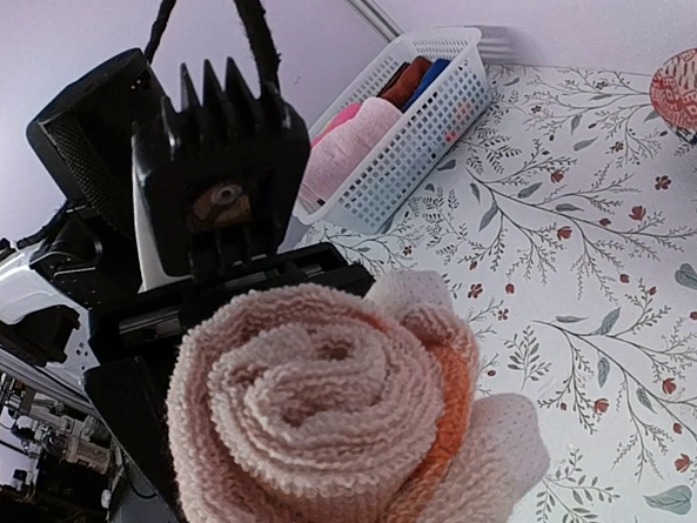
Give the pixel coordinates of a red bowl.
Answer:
(690, 88)

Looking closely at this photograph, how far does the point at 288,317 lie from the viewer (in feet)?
0.23

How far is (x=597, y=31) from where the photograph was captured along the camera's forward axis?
342 millimetres

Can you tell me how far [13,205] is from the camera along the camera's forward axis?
54.0cm

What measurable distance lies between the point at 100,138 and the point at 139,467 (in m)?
0.12

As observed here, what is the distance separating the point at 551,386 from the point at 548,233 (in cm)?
14.9

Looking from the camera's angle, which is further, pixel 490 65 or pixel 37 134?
pixel 490 65

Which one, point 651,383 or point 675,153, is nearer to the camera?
point 651,383

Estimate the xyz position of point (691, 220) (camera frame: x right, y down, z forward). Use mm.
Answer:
(280, -34, 243)

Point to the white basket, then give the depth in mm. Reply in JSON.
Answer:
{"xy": [423, 126], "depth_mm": 477}

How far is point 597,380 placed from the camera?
0.25 m

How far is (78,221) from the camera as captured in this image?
0.19 metres

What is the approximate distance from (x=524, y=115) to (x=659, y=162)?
0.674 ft

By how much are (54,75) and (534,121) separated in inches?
28.97

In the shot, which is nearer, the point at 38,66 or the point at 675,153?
the point at 675,153

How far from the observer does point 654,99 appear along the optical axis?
10.25 inches

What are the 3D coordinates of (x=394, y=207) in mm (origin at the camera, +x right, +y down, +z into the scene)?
(62, -73, 540)

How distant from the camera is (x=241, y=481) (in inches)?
2.01

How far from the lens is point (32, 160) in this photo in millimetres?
530
